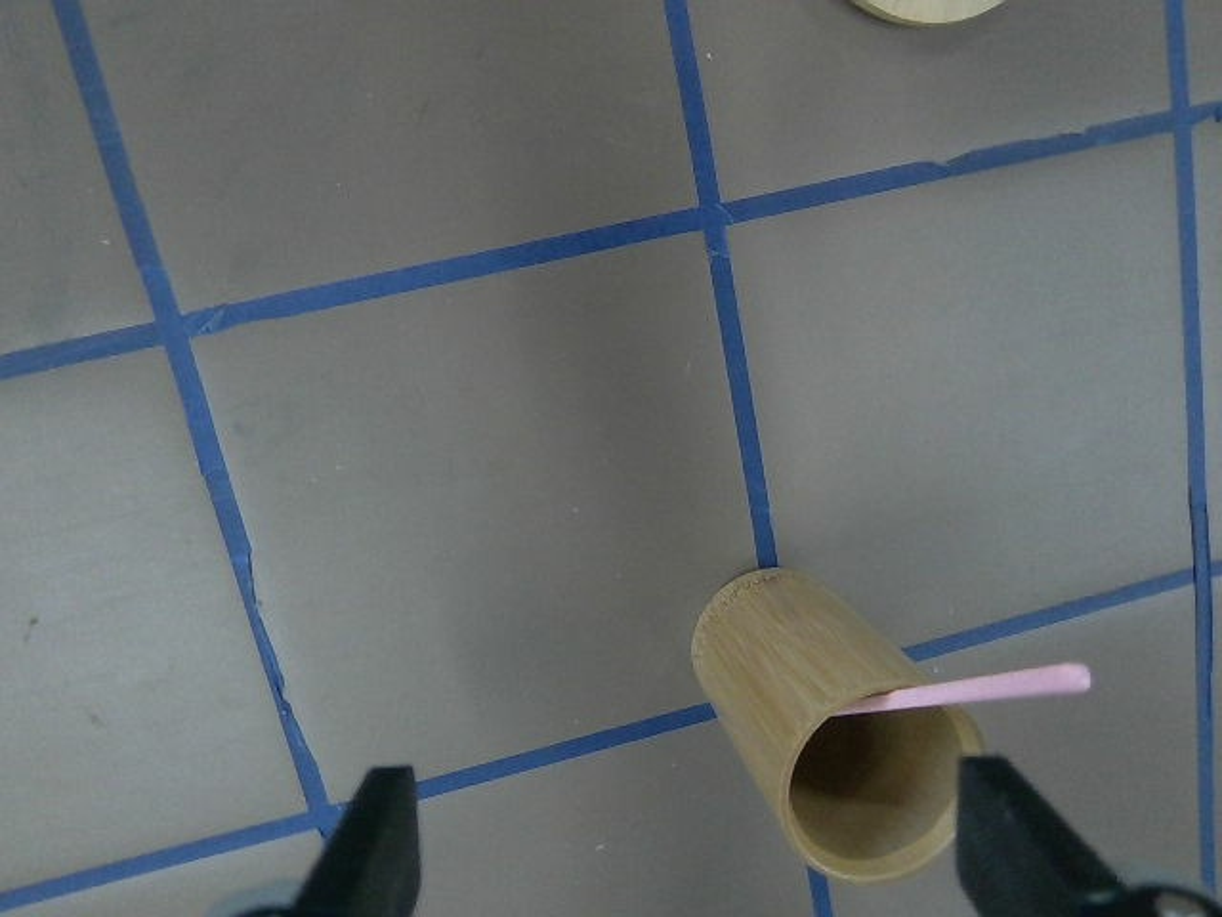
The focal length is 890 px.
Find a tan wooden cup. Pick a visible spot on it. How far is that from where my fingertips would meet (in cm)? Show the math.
Where the fingertips would meet: pixel (680, 778), depth: about 16.0 cm
Tan wooden cup: pixel (860, 788), depth: about 38.1 cm
Ahead = object depth - fingertip depth = 38.1 - 16.0 = 22.1 cm
Right of the fingertips: about 9.3 cm
Down from the fingertips: about 8.4 cm
Distance = sqrt(ahead^2 + right^2 + down^2) = sqrt(22.1^2 + 9.3^2 + 8.4^2) = 25.4 cm
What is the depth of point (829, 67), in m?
0.394
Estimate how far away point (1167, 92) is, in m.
0.423
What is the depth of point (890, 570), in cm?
45.3
